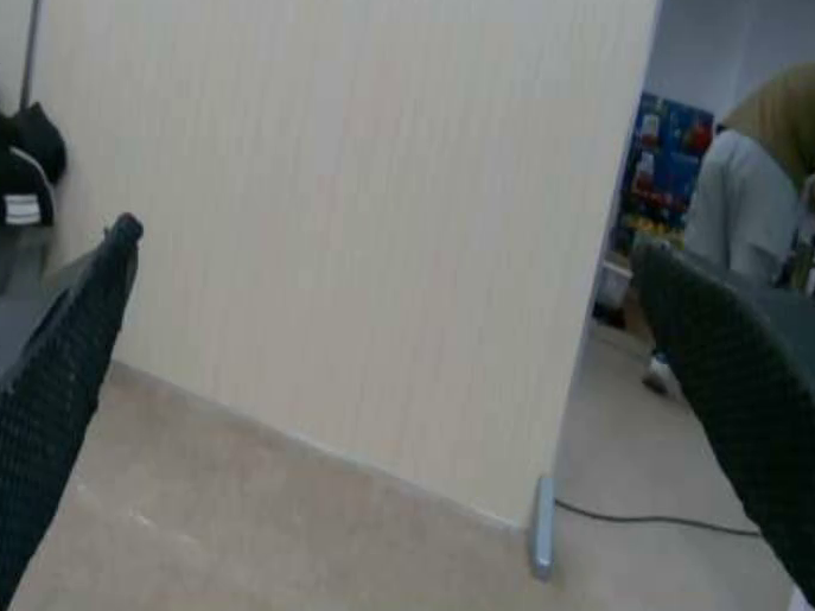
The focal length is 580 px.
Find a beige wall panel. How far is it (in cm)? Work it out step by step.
Pixel: (344, 128)
Edge pixels: (37, 79), (614, 180)
Apparent size = √((614 − 37)² + (180 − 79)²) = 586 px
Physical size ≈ 124.4 cm
Distance = focal length × physical size ÷ apparent size = 580 × 124.4 ÷ 586 = 123.1 cm
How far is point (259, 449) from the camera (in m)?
1.204
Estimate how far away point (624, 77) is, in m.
1.121
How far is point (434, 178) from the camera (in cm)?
119.2
